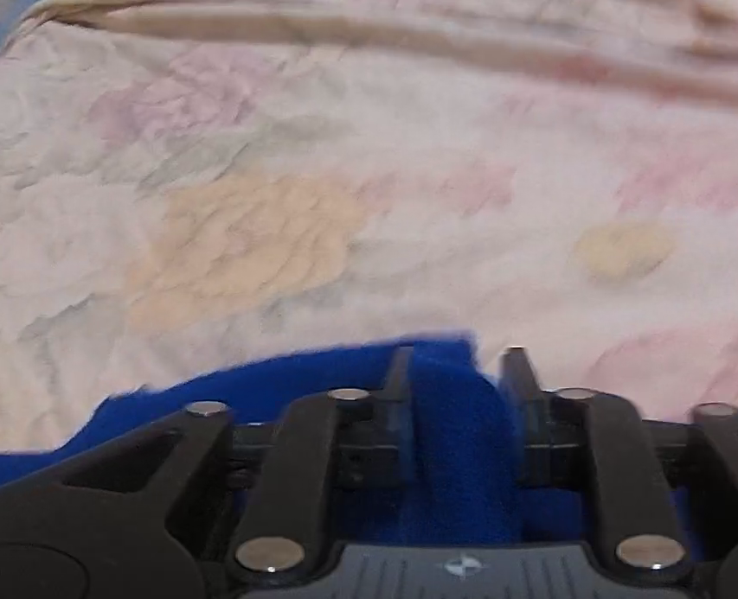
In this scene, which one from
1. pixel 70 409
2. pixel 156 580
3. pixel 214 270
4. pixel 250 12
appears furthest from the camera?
pixel 250 12

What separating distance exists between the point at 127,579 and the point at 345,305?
0.593 feet

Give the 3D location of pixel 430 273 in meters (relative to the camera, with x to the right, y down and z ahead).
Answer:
(0.023, -0.010, 0.241)

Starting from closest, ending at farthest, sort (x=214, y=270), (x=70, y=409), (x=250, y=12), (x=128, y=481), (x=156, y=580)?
(x=156, y=580) → (x=128, y=481) → (x=70, y=409) → (x=214, y=270) → (x=250, y=12)

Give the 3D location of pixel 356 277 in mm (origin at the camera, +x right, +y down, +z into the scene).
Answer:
(-5, -8, 246)

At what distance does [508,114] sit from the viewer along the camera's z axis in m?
0.284

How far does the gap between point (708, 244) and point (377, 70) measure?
18.8 cm

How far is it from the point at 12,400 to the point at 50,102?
230 mm

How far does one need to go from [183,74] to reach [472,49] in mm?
174

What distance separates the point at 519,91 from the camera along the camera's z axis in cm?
29.2

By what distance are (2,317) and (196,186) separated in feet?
0.375

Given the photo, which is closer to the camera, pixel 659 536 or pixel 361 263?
pixel 659 536

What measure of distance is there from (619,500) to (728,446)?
0.022m

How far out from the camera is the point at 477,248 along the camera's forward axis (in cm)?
24.3

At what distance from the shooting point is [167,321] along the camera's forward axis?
0.249 m

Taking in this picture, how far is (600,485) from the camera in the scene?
74 millimetres

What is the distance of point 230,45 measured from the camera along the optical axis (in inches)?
14.40

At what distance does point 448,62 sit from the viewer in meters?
0.314

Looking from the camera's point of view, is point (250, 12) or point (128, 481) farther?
point (250, 12)

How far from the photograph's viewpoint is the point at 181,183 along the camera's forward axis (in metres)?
0.300

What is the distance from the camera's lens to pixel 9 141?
365mm

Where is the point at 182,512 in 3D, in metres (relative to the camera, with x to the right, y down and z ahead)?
(-0.024, 0.027, 0.076)

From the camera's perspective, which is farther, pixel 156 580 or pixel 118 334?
pixel 118 334
